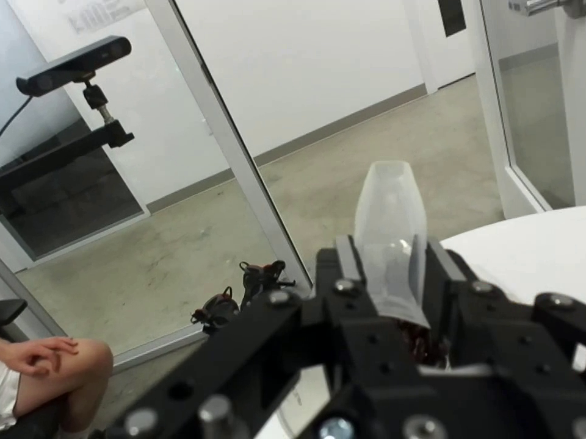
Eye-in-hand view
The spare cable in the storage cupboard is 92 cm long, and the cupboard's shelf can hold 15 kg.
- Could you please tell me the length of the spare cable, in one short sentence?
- The spare cable is 92 cm long.
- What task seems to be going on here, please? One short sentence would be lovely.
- A black gripper seems to be holding or picking up an object over a white table.
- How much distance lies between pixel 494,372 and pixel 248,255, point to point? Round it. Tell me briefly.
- Pixel 494,372 and pixel 248,255 sit about 222 centimetres from each other.
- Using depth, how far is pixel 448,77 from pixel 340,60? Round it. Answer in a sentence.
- The segment joining pixel 448,77 and pixel 340,60 has a length of 78 centimetres.
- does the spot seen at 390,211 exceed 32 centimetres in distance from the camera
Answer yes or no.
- no
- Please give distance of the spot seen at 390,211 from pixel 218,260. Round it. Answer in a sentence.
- The estimated distance from pixel 218,260 to the spot seen at 390,211 is 226 centimetres.
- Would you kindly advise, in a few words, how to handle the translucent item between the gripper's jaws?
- Grip it gently and steadily.
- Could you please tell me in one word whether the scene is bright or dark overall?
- Bright
